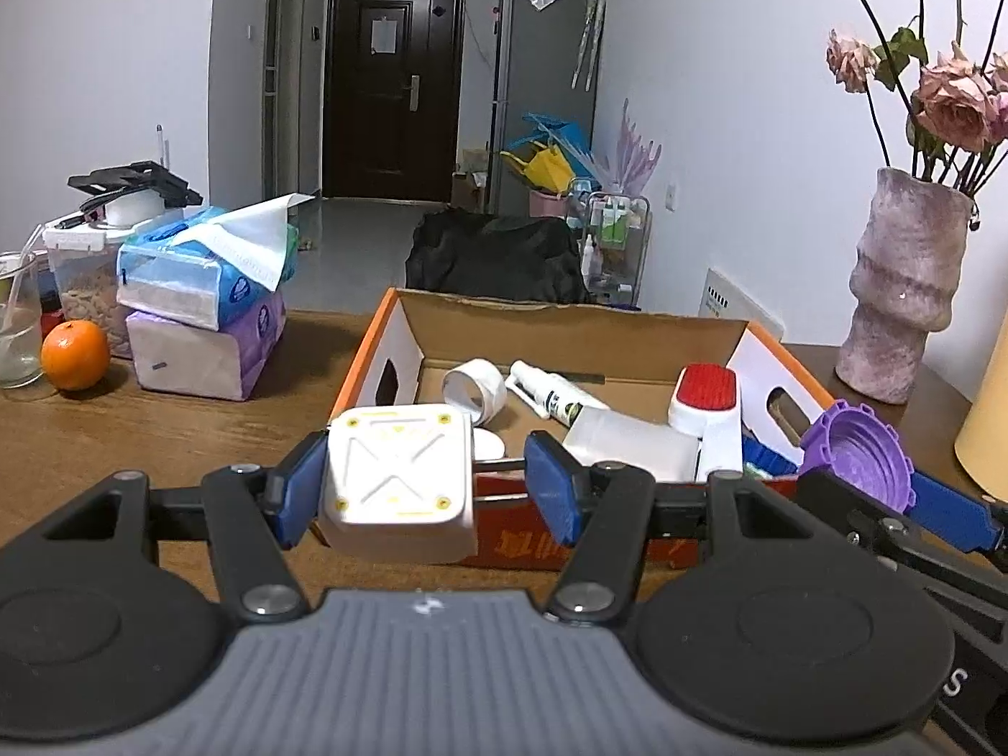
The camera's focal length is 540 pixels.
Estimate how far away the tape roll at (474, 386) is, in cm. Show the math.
Physical span ≈ 4.6 cm
Edge pixels: (451, 369), (502, 409)
Span in the image = sqrt((502 - 451)^2 + (409 - 369)^2) = 65 px
Depth = focal length * physical span / span in the image = 540 * 4.6 / 65 = 38.2 cm
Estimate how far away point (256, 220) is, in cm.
41.0
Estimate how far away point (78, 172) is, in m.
2.444
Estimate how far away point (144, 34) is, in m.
2.189
